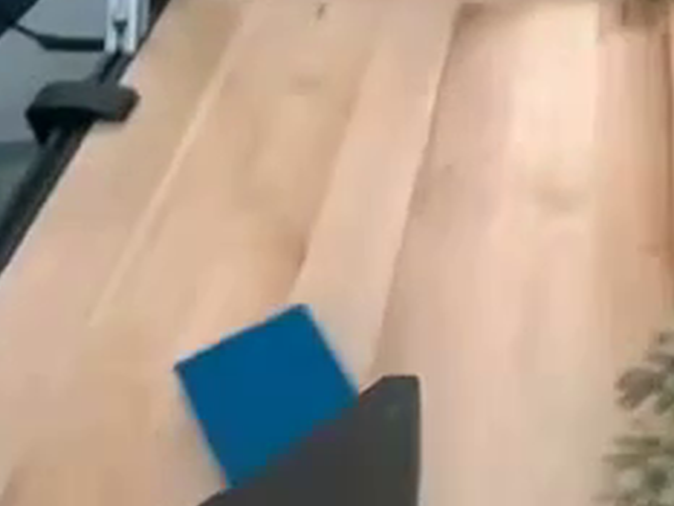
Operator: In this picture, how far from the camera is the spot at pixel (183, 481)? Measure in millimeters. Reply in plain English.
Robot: The depth of the spot at pixel (183, 481) is 398mm.
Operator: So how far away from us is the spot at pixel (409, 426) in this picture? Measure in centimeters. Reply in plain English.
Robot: The spot at pixel (409, 426) is at a depth of 9.5cm.
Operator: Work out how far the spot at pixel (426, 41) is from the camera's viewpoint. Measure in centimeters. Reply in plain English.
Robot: The z-distance from the camera to the spot at pixel (426, 41) is 58.9cm.
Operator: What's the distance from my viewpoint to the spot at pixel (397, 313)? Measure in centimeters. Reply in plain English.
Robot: From the viewpoint of this photo, the spot at pixel (397, 313) is 44.0cm away.
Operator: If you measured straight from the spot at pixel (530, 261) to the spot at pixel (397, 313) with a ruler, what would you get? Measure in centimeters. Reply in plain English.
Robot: The spot at pixel (397, 313) lies at a distance from the spot at pixel (530, 261) of about 7.0cm.
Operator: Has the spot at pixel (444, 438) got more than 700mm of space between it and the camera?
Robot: No
